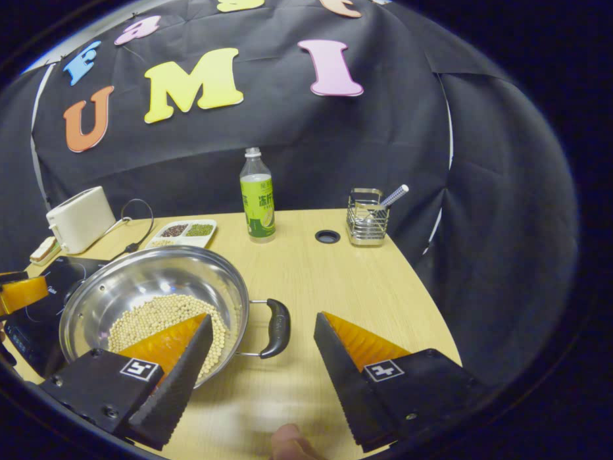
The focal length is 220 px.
how far is the spot at pixel (156, 95) from the spot at pixel (214, 151) in real life
Report lengths in cm. Use a full sentence. -> Taking depth into account, the spot at pixel (214, 151) and the spot at pixel (156, 95) are 36.1 cm apart.
Which has the larger distance to the camera, the spot at pixel (279, 236) or the spot at pixel (295, 156)? Use a full sentence. -> Depth comparison of the spot at pixel (279, 236) and the spot at pixel (295, 156): the farther is the spot at pixel (295, 156).
Quick sanity check: the spot at pixel (206, 148) more than 100 cm out from the camera? -> no
What is the Euclidean distance between the spot at pixel (296, 143) and the spot at pixel (125, 152)? Report lengths in cm. Use a full sentence. -> Measured in 3D, the distance from the spot at pixel (296, 143) to the spot at pixel (125, 152) is 62.5 cm.
